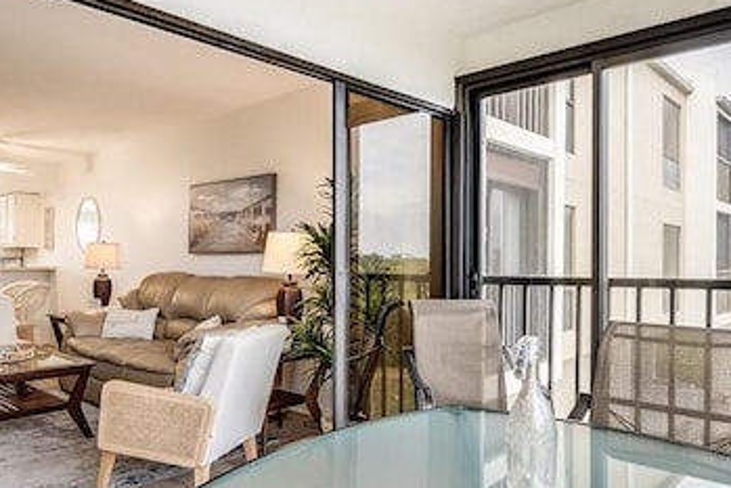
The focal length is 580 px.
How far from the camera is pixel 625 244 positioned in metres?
4.02

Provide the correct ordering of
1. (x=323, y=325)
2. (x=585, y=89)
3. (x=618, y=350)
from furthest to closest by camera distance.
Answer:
(x=585, y=89) → (x=323, y=325) → (x=618, y=350)

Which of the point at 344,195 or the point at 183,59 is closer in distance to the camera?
the point at 344,195

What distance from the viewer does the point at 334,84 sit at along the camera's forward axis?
118 inches

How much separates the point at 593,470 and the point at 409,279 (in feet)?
7.62

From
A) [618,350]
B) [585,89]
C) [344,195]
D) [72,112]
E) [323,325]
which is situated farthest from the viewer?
[72,112]

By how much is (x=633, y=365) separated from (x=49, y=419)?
3.89 meters

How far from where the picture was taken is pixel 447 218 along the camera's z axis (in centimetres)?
364

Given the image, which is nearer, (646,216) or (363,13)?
(363,13)

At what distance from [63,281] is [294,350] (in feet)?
17.2

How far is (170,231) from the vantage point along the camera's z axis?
6.17 meters

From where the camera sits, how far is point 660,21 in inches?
111

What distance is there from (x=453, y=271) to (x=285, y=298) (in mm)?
1309

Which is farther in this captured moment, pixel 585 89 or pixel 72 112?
pixel 72 112

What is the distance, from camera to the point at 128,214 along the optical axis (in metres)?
6.81

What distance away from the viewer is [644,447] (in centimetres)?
163

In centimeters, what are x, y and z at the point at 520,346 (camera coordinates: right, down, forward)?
(36, 24, 133)

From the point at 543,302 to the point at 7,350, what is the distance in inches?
145

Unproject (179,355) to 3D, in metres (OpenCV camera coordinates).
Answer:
(-1.09, 0.65, 3.34)

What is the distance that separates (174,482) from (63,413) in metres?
1.74

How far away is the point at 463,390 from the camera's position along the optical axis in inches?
109

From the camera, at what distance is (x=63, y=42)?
3823mm

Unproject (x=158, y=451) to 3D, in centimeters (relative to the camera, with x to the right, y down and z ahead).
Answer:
(-99, 99, 273)
